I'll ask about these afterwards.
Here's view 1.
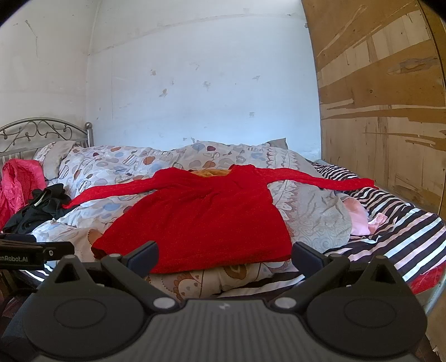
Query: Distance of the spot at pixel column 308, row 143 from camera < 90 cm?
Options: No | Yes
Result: No
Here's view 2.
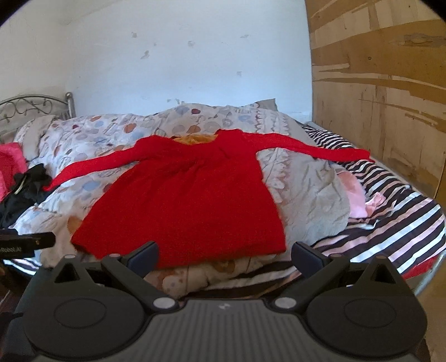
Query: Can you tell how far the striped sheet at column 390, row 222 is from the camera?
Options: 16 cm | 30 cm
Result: 30 cm
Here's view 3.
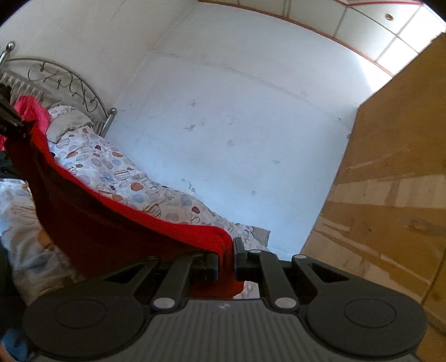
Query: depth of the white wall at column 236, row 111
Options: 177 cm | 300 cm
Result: 177 cm
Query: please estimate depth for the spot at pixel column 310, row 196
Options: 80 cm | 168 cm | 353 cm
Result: 168 cm
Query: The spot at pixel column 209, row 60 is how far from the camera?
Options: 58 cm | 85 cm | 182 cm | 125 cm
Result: 182 cm
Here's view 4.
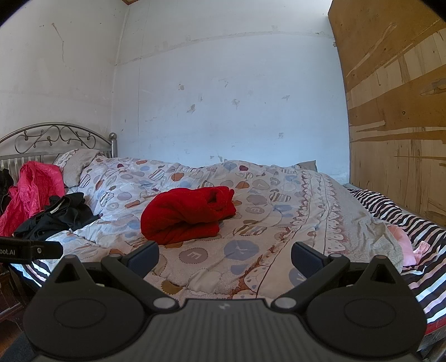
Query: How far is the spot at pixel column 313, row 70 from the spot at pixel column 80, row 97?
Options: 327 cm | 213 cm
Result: 213 cm
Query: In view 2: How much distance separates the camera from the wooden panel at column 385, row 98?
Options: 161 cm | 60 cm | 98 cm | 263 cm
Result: 60 cm
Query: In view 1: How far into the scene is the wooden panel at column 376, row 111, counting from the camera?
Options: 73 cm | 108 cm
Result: 73 cm
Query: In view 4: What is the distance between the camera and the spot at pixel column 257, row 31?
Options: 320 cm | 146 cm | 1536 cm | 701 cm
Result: 146 cm
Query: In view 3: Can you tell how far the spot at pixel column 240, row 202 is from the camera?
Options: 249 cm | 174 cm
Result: 174 cm
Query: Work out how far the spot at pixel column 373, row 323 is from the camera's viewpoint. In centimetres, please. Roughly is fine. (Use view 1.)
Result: 4 cm.
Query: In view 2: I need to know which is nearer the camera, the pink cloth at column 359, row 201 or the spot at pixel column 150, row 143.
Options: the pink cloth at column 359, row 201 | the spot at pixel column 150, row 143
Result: the pink cloth at column 359, row 201
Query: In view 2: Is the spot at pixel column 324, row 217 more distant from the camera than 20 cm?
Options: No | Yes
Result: Yes
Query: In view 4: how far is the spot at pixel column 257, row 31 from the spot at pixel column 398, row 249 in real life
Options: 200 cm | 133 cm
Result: 200 cm
